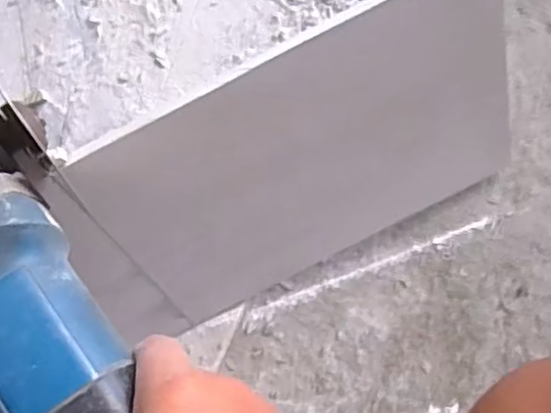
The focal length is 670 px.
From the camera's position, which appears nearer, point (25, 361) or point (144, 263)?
point (25, 361)

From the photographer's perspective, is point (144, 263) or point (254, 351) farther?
point (254, 351)

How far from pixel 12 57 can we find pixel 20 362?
15.13 inches

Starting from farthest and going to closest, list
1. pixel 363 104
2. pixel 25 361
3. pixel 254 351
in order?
pixel 254 351 > pixel 363 104 > pixel 25 361

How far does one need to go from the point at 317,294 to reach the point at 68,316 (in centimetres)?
31.3

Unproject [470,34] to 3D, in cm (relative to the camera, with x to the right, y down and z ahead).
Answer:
(12.0, -10.6, 41.6)

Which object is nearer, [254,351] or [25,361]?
[25,361]

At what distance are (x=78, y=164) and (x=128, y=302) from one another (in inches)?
5.34

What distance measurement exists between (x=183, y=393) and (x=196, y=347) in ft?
0.97

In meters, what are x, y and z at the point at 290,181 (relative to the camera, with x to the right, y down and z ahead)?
(0.010, -0.018, 0.472)

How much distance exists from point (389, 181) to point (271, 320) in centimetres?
16.0

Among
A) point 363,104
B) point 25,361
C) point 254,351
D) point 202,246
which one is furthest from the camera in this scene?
point 254,351

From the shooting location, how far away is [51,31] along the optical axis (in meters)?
0.58

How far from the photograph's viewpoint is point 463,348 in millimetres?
550

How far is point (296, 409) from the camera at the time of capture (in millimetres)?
562

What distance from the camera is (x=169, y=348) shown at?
28.9 cm

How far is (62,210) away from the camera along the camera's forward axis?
0.40 m

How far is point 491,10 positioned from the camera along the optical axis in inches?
16.11

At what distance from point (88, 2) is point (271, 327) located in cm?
32.1

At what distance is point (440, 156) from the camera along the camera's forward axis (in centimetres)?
49.9

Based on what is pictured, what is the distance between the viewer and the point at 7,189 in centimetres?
28.5

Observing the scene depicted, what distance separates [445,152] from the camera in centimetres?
49.8

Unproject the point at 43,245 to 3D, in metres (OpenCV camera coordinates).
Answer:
(-0.102, 0.017, 0.291)
